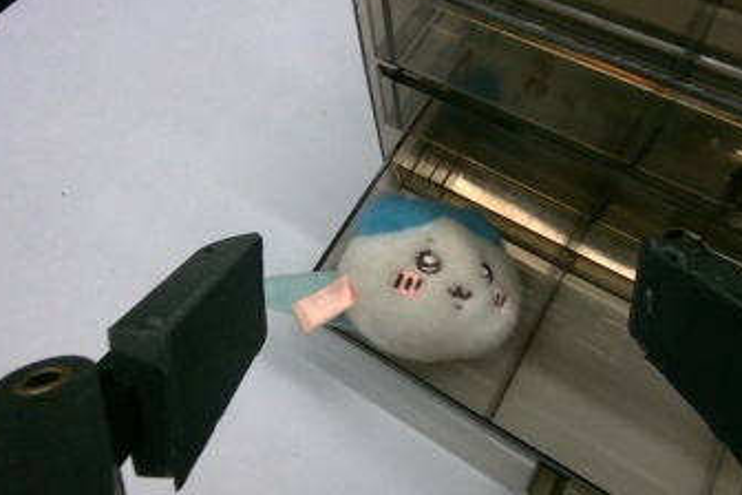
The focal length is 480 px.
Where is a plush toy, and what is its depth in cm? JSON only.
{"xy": [425, 286], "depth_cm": 14.2}
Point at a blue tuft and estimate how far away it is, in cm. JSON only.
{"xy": [394, 213], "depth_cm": 15.5}
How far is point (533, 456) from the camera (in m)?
0.156
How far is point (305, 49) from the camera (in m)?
0.241
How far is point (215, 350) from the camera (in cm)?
7.4
